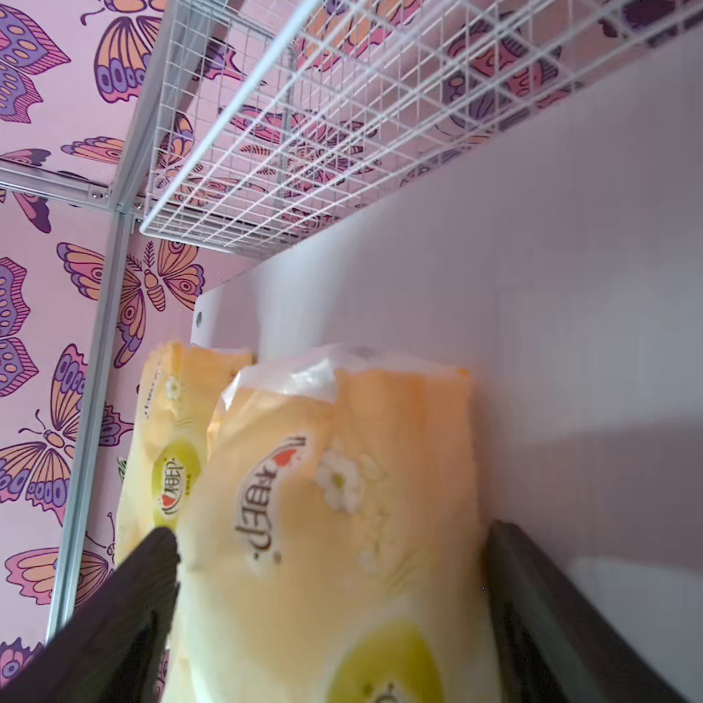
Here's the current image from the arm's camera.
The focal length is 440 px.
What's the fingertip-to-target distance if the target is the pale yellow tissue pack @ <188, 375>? 0.139 m in a straight line.
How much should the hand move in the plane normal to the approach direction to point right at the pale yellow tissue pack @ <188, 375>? It's 0.071 m left and 0.038 m down in the gripper's frame.
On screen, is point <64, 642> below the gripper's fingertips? Yes.
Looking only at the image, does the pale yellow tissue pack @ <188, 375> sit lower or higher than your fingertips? In the image, the pale yellow tissue pack @ <188, 375> appears higher than the fingertips.
